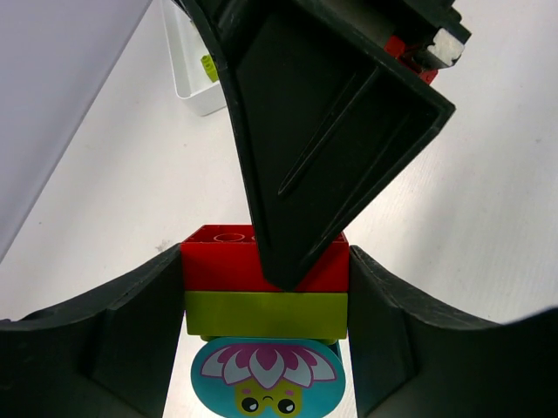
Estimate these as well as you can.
Measure the gap from the fingertips to the white divided tray at pixel (202, 95). Report lengths in cm.
Answer: approx. 33.8cm
How far to the left or right of where the gripper is pointing is the lime green lego at pixel (220, 313) (cm)?
Answer: left: 1.6cm
